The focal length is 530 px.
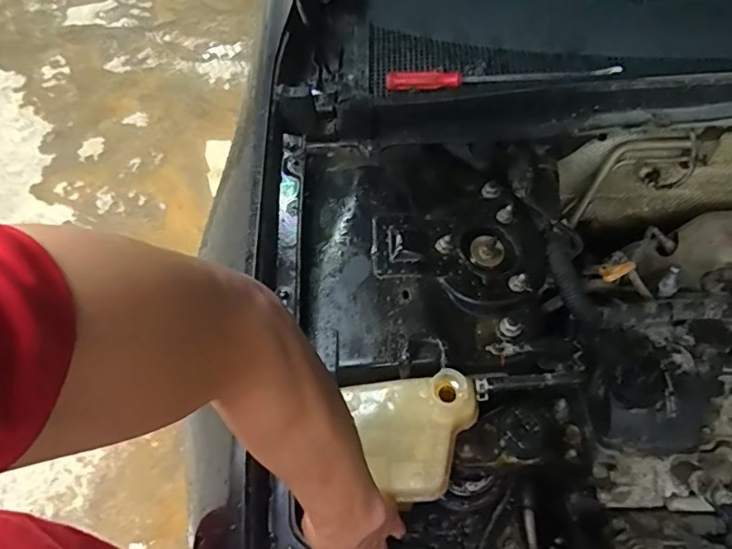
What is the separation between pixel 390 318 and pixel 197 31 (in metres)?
2.296

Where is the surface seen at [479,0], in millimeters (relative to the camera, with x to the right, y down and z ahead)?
(155, -374, 723)

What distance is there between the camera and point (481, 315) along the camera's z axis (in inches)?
24.81

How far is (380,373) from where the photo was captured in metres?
0.591

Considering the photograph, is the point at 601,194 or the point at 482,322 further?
the point at 601,194

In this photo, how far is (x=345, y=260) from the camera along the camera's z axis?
64.6cm

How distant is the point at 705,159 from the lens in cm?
87.1

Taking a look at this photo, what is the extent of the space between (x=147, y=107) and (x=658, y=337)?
85.92 inches

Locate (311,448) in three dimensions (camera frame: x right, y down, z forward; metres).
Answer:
(-0.036, 0.117, 0.355)

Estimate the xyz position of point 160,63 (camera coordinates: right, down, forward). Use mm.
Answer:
(-913, -938, 2356)

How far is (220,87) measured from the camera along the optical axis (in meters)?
2.198

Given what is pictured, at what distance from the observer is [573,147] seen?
35.15 inches

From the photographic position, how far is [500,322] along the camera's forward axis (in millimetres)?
623

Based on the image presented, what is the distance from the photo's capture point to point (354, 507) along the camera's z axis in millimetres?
411

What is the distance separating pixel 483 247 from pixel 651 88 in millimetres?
301

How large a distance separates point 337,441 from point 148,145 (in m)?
1.950

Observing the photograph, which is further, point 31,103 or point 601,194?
point 31,103

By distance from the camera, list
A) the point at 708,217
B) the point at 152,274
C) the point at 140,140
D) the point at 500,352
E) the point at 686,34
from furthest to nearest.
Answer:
the point at 140,140 → the point at 708,217 → the point at 686,34 → the point at 500,352 → the point at 152,274

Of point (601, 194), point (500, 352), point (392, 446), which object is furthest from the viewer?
point (601, 194)

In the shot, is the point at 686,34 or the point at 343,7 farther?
the point at 343,7

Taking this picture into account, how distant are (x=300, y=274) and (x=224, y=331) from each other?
0.379 m

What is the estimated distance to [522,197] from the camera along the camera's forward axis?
0.731m

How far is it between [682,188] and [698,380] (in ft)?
1.432
